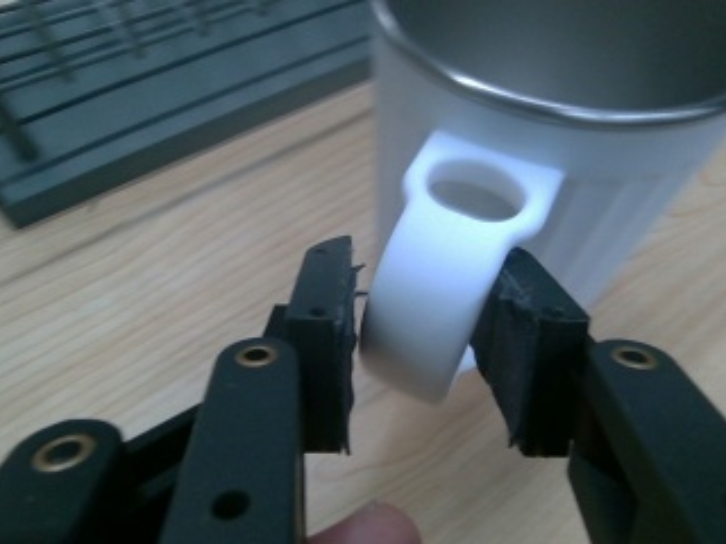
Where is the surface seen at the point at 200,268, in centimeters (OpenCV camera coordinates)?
(-6.2, -0.1, 18.9)

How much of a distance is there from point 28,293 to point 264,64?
0.143 m

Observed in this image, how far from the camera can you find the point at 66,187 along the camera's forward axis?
200 millimetres

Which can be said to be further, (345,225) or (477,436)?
(345,225)

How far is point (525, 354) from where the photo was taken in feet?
0.255

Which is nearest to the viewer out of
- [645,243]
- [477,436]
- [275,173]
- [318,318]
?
[318,318]

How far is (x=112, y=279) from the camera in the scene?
18.7 cm

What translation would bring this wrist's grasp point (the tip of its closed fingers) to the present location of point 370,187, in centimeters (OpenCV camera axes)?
(-0.7, -4.4, 10.0)

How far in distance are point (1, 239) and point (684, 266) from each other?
271 millimetres

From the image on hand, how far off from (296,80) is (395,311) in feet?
0.598

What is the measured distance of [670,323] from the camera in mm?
175

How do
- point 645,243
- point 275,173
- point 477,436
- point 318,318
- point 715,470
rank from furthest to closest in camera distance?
point 275,173 → point 645,243 → point 477,436 → point 318,318 → point 715,470

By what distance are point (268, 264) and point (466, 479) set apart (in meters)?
0.103

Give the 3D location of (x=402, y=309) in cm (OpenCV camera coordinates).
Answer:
(0.7, 0.7, 8.8)

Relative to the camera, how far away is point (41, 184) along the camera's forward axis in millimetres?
196

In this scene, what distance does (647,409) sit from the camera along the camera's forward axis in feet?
0.201

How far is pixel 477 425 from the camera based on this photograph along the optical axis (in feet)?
0.509

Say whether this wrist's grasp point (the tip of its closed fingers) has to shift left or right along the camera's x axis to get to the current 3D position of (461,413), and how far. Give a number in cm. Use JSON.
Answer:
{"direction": "right", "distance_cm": 2.1}

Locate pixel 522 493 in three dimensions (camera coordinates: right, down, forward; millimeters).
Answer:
(47, 65, 144)

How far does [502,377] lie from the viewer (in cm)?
8.7

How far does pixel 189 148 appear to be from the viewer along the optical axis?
0.222 m

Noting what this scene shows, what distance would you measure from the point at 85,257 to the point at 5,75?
95 mm

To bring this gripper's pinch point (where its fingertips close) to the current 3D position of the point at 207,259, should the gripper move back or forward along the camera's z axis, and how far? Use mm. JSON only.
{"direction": "forward", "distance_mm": 78}

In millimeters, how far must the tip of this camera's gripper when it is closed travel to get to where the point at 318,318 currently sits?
41

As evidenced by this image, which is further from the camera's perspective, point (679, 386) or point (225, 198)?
point (225, 198)
